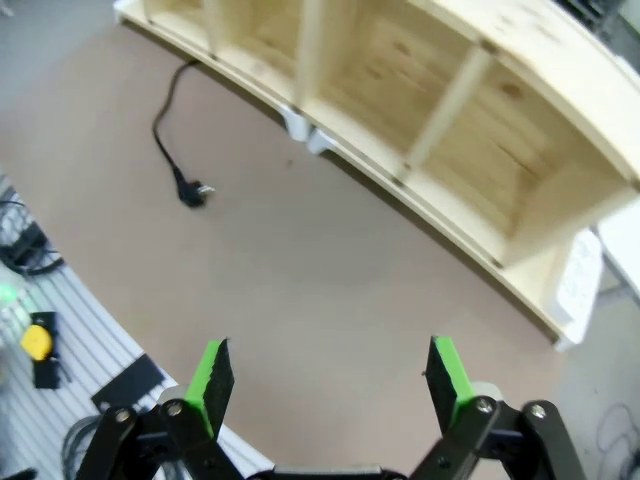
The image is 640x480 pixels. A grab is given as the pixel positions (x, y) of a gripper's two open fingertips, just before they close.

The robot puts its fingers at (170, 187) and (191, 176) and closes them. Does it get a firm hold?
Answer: Yes

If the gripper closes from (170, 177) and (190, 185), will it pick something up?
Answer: No

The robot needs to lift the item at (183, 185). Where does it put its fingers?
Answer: [[170, 195], [191, 176]]

